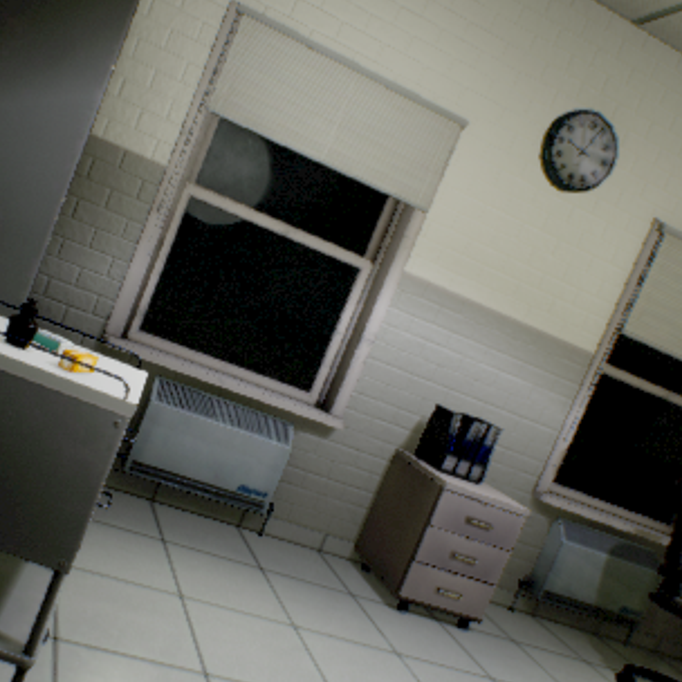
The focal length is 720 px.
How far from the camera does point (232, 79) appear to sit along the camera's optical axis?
3.39m

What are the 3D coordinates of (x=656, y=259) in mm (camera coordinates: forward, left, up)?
(4462, -1751, 467)

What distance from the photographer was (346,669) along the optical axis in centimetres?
275

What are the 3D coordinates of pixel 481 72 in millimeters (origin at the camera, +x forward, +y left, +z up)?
(3929, -695, 1399)

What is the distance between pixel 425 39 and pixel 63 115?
237cm

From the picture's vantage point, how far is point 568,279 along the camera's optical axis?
434cm

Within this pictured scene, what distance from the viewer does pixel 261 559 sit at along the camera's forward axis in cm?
349

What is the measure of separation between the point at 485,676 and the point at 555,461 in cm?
153

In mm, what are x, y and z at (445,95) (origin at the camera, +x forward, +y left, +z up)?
(3874, -507, 1275)

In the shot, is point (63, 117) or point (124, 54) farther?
point (124, 54)

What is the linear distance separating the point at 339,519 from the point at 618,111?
2.73 meters

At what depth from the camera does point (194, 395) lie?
3577mm

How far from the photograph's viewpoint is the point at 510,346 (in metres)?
4.28

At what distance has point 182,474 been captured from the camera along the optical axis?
11.6ft

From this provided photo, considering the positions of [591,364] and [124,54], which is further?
[591,364]

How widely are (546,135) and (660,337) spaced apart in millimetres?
1406

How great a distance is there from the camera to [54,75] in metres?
1.91

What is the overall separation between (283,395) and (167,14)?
78.6 inches

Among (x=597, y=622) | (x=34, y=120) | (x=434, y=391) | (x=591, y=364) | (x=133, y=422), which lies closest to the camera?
(x=34, y=120)

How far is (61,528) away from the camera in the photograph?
1.52 metres

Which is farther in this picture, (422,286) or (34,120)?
(422,286)

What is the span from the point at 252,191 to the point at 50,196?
73.2 inches

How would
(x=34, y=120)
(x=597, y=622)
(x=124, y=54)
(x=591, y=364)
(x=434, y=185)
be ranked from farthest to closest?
1. (x=597, y=622)
2. (x=591, y=364)
3. (x=434, y=185)
4. (x=124, y=54)
5. (x=34, y=120)
